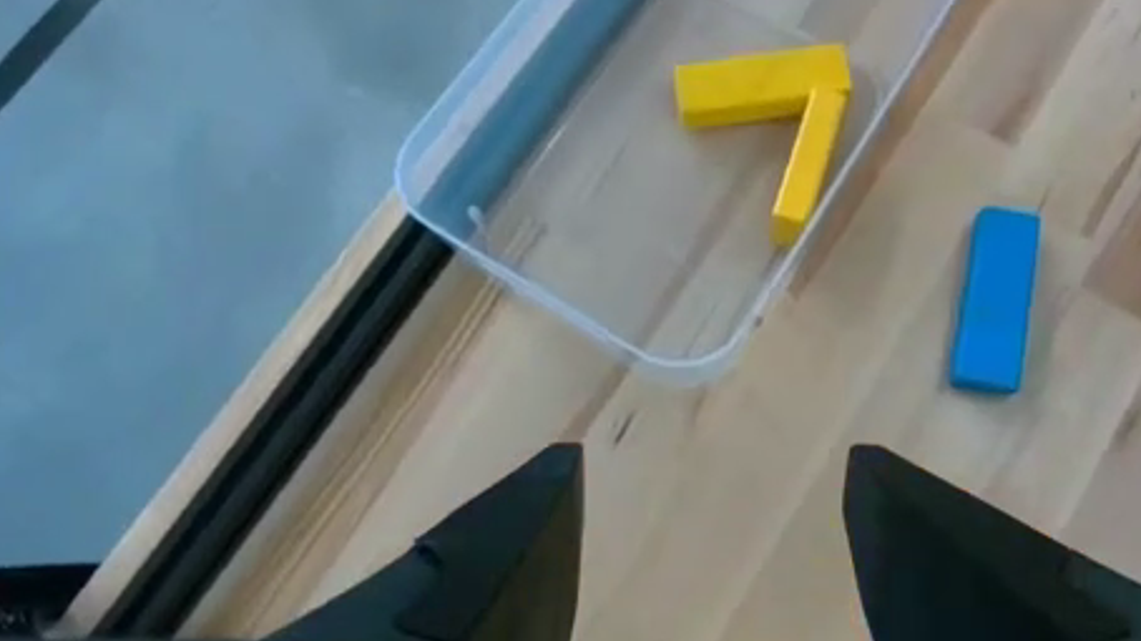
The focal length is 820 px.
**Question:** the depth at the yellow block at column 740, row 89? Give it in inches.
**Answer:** Approx. 14.0 inches.

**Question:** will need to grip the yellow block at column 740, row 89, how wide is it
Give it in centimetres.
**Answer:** Approx. 2.9 centimetres.

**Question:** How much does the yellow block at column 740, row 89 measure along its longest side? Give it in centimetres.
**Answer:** Approx. 7.6 centimetres.

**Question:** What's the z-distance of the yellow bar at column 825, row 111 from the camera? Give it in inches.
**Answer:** Approx. 13.2 inches.

